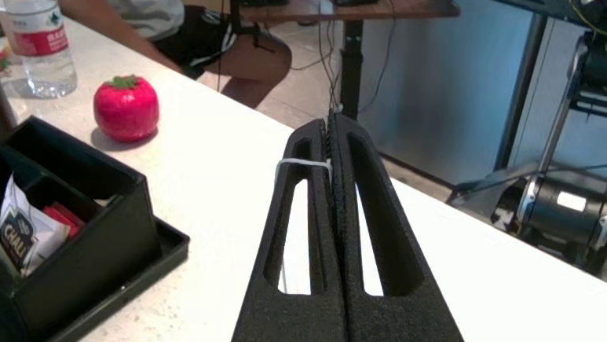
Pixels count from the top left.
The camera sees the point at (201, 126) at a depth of 63 centimeters.
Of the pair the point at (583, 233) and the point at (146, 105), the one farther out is the point at (583, 233).
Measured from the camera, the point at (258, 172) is 55 centimeters away.
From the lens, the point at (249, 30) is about 136 centimeters away.
